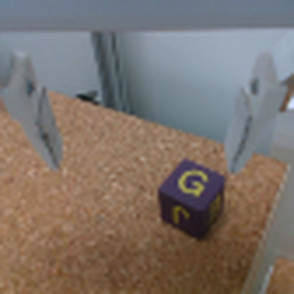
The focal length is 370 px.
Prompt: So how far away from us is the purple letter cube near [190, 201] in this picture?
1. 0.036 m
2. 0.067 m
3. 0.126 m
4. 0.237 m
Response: 4. 0.237 m

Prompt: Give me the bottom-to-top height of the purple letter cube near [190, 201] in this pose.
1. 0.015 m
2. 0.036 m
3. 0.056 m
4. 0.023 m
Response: 2. 0.036 m

